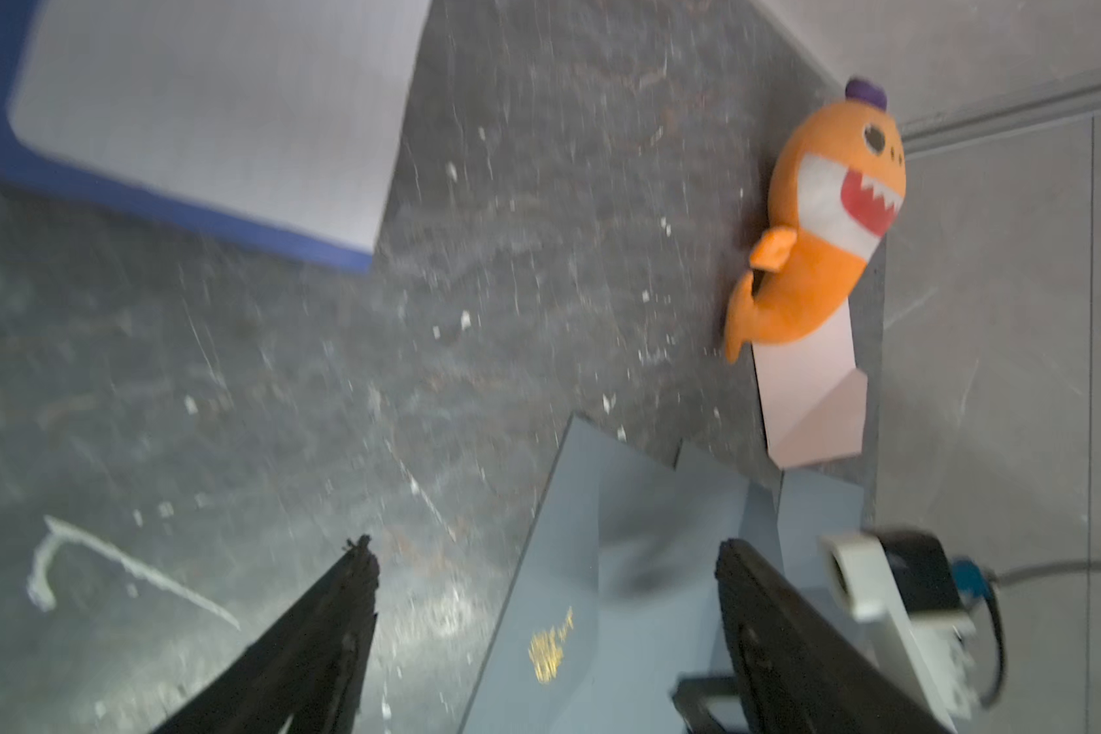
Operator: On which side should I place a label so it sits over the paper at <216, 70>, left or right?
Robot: left
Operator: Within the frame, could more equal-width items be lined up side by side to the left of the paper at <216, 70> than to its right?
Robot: no
